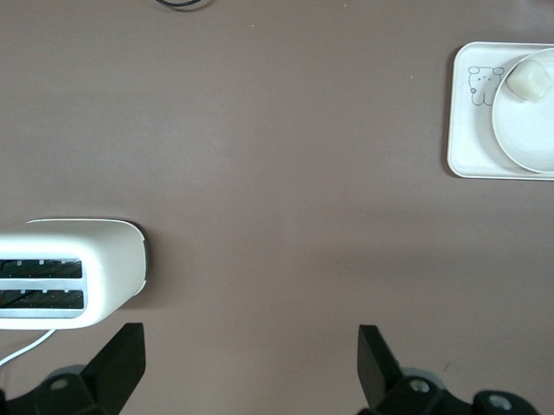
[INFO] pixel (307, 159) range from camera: 615 millimetres.
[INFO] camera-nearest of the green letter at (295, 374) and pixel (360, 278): Not in the image.
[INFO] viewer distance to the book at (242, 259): Not in the image.
